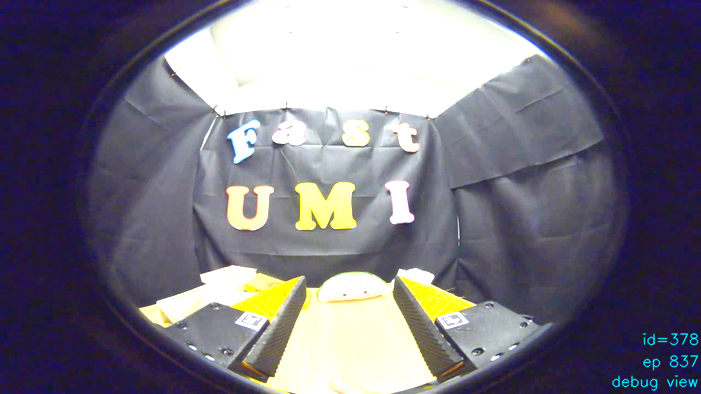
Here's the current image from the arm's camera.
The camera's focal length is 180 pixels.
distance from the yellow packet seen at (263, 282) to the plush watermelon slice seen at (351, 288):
15 inches.
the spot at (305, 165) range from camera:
43 inches.
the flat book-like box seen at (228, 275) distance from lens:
22 inches.
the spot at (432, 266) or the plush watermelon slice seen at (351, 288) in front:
The plush watermelon slice seen at (351, 288).
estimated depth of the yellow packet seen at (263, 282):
24 inches.
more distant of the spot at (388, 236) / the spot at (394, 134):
The spot at (394, 134).
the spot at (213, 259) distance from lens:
32 inches.
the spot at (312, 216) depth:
41 inches.
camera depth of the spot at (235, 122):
44 inches.
